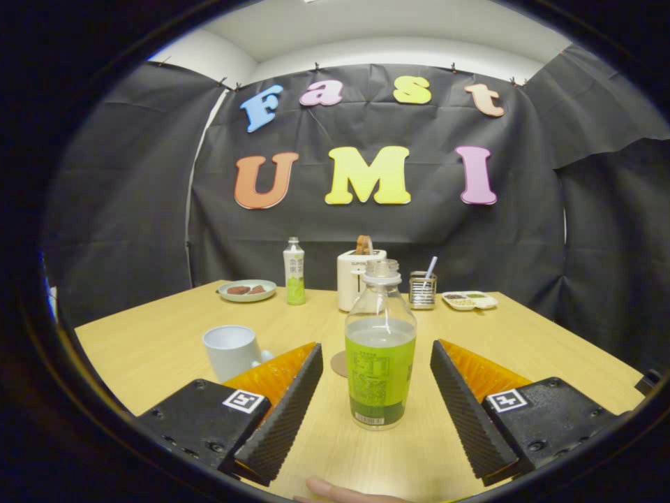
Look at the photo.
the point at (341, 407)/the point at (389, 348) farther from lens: the point at (341, 407)
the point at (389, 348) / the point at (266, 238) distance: 86.2 centimeters
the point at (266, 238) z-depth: 92.9 centimeters
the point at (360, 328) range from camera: 15.9 centimeters
